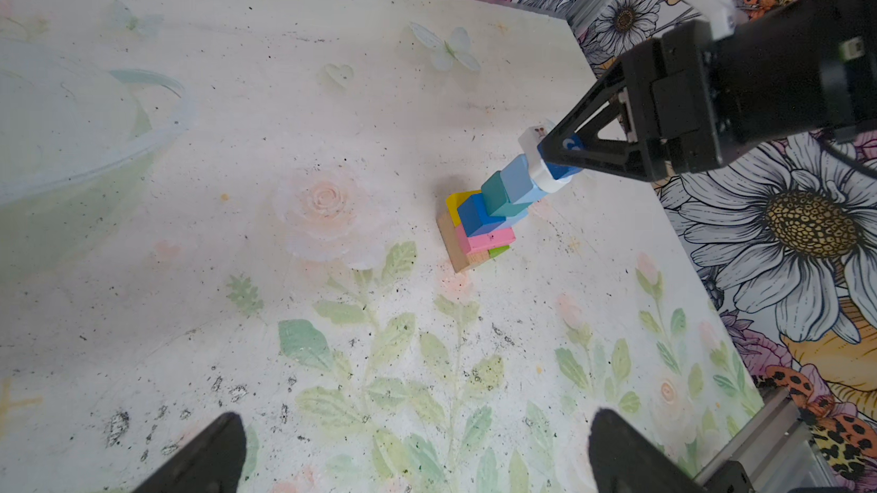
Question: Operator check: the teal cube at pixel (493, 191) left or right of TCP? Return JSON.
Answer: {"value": "right"}

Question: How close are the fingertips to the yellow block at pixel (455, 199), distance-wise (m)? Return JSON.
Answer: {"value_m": 0.284}

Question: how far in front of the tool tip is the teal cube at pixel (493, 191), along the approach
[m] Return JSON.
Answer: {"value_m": 0.240}

